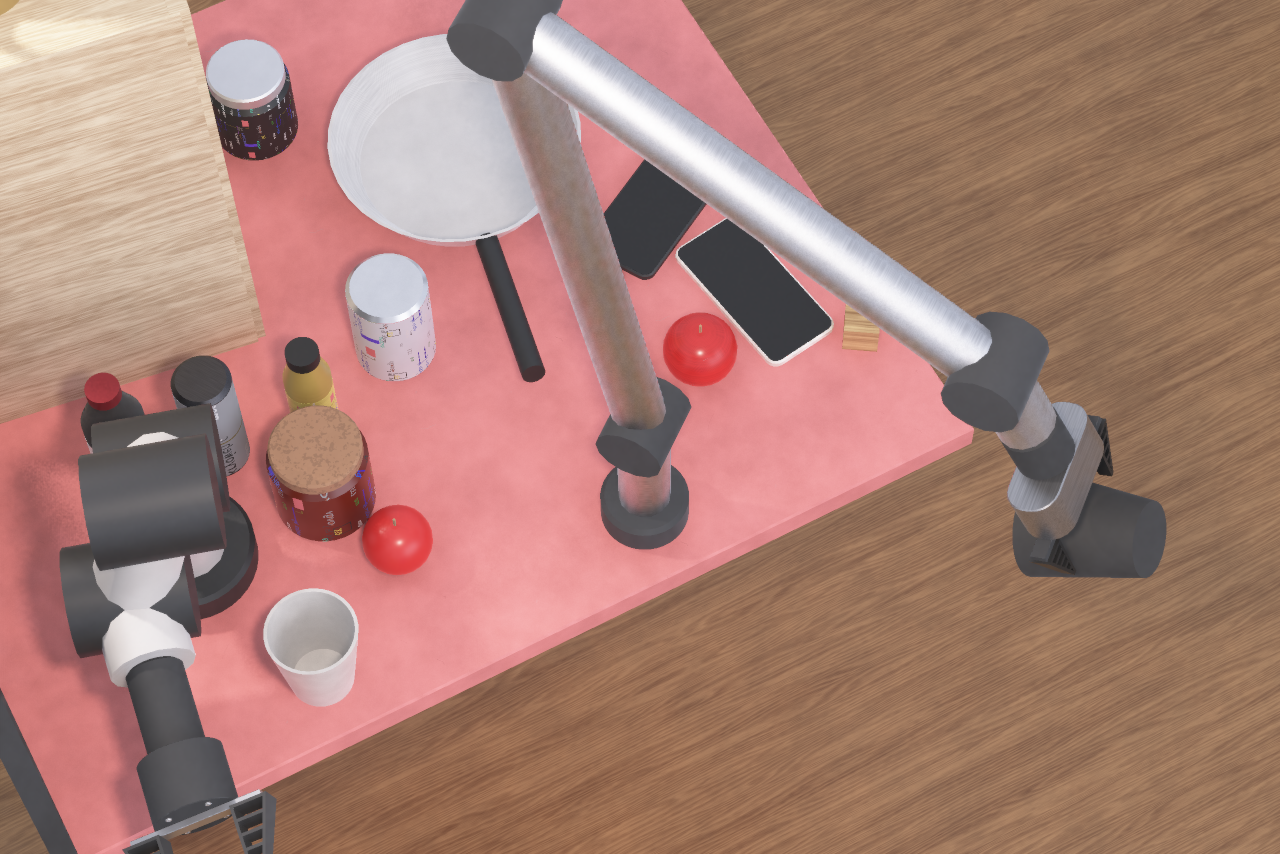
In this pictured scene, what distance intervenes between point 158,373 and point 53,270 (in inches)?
8.60

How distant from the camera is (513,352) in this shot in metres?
2.60

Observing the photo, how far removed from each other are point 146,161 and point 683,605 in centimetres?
135.4

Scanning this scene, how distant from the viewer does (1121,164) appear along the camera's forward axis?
3904 mm

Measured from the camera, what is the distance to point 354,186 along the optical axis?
8.986ft

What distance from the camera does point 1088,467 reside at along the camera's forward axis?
7.257 feet

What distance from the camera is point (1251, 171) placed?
12.786 feet

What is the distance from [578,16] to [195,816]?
0.96m

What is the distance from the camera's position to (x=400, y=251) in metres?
2.73

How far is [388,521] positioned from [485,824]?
1003mm

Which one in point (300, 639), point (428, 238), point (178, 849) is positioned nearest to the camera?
point (300, 639)

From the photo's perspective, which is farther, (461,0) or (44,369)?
(461,0)

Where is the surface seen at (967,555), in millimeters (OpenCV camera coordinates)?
(409, 160, 3618)

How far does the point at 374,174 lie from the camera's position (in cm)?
276.8

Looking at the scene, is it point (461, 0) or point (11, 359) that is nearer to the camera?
point (11, 359)

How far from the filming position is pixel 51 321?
2535 mm

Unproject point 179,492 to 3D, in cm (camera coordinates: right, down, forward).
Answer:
(-35.4, 5.0, 222.9)
